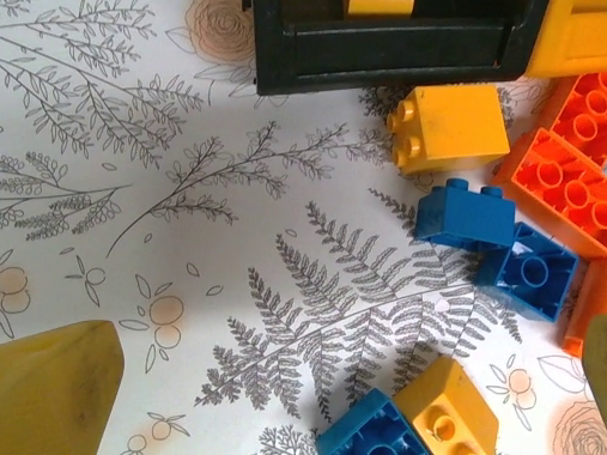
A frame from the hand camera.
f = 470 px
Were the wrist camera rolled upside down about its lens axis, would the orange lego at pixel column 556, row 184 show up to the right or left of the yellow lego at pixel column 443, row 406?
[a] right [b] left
b
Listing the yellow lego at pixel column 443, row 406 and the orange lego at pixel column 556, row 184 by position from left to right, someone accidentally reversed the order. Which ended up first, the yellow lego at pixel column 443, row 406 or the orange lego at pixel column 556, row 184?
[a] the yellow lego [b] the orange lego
b
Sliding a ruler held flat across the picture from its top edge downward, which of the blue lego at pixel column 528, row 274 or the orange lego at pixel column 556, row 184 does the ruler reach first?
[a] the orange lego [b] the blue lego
a
